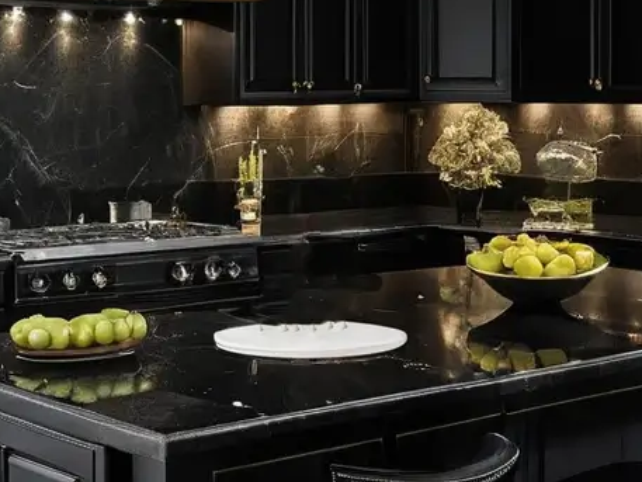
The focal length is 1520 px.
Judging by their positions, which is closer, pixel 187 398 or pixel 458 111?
pixel 187 398

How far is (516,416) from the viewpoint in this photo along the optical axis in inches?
157

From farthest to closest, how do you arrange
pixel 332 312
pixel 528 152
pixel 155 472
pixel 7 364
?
pixel 528 152 > pixel 332 312 > pixel 7 364 > pixel 155 472

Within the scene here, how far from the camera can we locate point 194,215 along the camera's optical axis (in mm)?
7238

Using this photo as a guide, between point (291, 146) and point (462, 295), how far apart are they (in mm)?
3060

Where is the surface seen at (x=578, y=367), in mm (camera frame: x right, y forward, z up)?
(597, 3576, -295)

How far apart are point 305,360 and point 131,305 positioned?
2.62m

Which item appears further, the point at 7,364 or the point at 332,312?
the point at 332,312

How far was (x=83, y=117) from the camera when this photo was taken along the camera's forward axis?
6.78 m

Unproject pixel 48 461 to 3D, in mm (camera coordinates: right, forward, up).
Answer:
(-586, 3228, -475)

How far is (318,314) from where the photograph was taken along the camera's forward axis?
13.9ft

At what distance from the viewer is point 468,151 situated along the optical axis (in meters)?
7.21

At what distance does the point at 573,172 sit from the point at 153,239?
213cm

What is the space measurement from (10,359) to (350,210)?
14.7 ft

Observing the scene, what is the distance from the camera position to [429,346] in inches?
149

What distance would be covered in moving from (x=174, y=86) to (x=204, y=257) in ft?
3.64

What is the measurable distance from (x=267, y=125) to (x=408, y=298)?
3.07 meters

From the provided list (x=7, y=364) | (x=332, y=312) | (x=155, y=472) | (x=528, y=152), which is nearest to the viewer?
(x=155, y=472)

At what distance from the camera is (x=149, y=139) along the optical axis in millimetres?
7029

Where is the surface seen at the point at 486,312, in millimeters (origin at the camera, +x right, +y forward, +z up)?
(470, 4350, -204)

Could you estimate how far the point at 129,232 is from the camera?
644 centimetres

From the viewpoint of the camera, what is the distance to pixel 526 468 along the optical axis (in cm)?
405
